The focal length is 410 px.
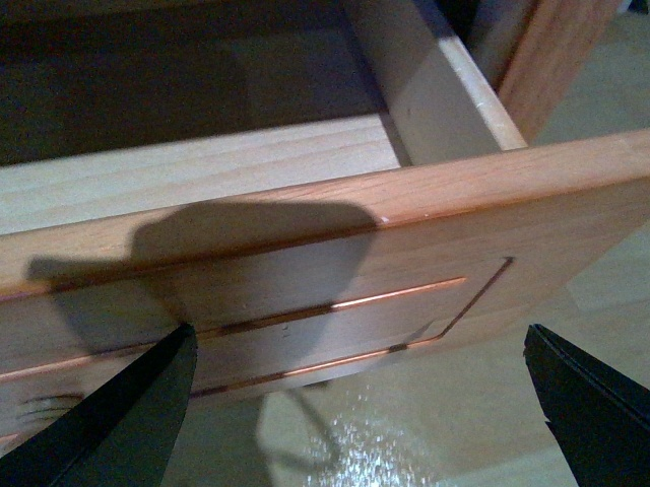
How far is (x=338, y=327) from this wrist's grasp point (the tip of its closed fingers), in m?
0.028

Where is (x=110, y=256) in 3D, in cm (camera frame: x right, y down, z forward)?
(-4.0, 0.1, 7.5)

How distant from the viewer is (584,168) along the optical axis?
9.1 centimetres

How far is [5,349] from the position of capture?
0.087 meters

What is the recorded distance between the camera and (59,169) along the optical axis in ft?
0.734

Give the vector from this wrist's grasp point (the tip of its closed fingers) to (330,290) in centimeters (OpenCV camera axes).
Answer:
(-0.7, -1.2, 0.1)

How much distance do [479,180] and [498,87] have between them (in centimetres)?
11.0

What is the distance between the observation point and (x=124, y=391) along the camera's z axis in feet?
0.242

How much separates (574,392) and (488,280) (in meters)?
0.047

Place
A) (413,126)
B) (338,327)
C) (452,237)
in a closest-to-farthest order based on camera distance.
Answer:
(452,237)
(338,327)
(413,126)

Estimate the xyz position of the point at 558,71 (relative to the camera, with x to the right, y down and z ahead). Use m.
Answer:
(0.100, -0.076, 0.172)

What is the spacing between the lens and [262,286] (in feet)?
0.297

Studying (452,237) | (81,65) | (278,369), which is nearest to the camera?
(452,237)

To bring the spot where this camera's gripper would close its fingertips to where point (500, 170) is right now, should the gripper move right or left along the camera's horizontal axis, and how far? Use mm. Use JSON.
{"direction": "right", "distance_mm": 31}

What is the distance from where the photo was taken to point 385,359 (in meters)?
0.196

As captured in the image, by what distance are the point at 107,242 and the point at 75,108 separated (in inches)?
8.83

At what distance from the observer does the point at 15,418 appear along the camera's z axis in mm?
121

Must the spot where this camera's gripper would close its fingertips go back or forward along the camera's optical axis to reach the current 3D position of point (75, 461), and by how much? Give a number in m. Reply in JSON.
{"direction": "back", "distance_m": 0.041}

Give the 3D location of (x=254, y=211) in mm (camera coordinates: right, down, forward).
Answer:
(-14, -7, 80)

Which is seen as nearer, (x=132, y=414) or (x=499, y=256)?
(x=132, y=414)

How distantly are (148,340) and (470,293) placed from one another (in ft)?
0.323

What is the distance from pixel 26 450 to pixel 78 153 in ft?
0.695

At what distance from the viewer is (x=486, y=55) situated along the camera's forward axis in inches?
6.77

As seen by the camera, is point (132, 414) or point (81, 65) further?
point (81, 65)

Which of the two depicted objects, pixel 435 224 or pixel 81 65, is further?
pixel 81 65

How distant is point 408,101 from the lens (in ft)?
0.706

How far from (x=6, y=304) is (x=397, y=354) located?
15.3 cm
